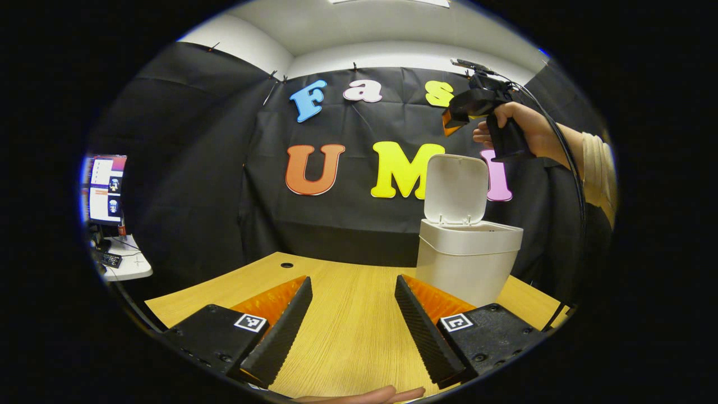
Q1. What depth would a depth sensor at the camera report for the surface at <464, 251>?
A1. 245 millimeters

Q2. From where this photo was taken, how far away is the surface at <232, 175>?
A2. 759 millimeters

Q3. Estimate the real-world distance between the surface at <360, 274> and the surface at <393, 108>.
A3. 948 millimeters

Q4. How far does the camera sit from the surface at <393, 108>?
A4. 846 millimeters

